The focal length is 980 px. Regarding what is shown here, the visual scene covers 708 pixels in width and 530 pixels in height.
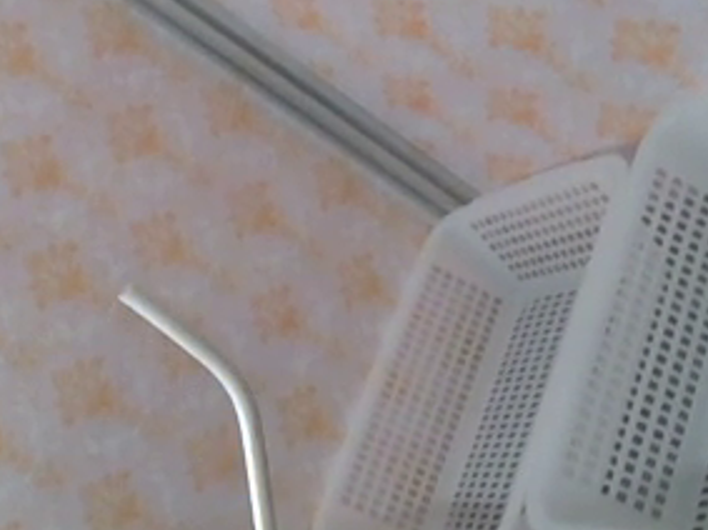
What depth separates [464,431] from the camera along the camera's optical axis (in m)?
0.908

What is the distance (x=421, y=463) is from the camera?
0.890 meters

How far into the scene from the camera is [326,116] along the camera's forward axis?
90.7 centimetres

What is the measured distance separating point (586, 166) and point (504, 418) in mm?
236

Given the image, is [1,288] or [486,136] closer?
[1,288]

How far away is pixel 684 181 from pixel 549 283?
21.1 centimetres

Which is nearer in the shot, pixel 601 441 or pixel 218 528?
pixel 601 441

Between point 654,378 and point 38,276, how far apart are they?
0.471m

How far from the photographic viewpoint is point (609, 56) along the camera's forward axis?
741 millimetres

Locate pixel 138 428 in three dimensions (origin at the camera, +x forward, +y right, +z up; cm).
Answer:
(78.4, -17.6, -13.4)

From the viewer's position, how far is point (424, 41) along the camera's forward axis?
31.80 inches

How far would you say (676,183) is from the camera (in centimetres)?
73.9

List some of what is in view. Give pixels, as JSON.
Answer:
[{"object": "white cable", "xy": [256, 461]}]

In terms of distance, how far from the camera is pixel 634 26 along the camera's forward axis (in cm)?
70.8

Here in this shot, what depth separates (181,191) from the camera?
845 mm

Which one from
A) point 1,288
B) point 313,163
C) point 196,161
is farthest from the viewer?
point 313,163

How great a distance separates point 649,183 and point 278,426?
366 millimetres

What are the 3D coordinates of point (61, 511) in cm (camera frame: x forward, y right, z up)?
(73.9, -22.8, -19.2)
